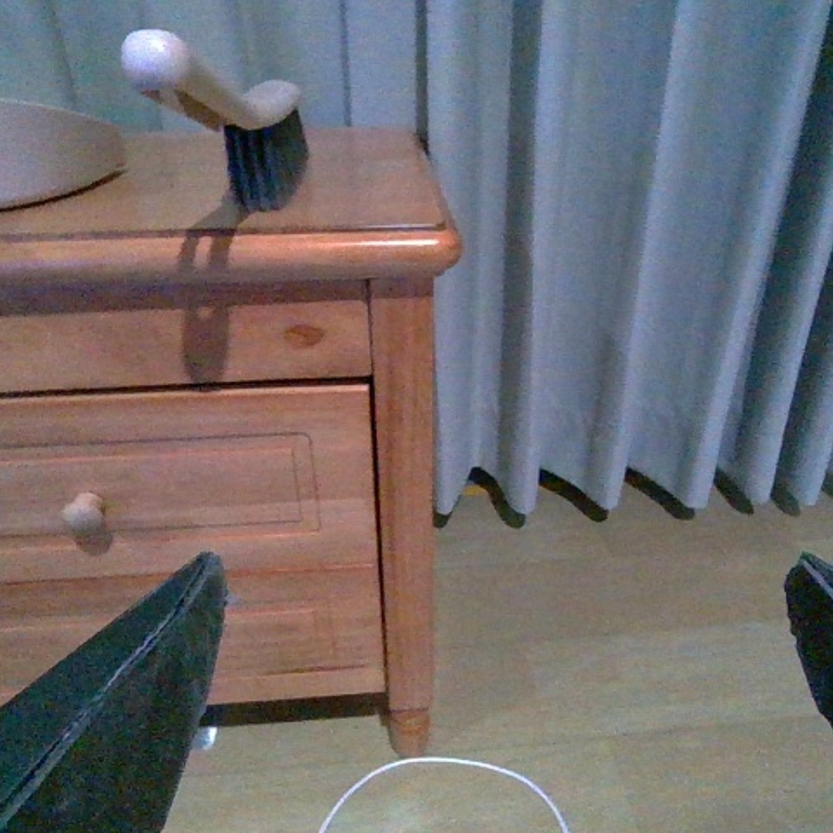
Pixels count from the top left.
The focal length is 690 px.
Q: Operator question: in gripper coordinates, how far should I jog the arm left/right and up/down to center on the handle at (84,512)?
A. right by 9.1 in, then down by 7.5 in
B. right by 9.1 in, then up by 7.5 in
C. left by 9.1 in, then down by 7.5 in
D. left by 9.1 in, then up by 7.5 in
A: C.
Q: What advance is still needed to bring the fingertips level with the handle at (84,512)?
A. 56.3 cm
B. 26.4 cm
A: B.
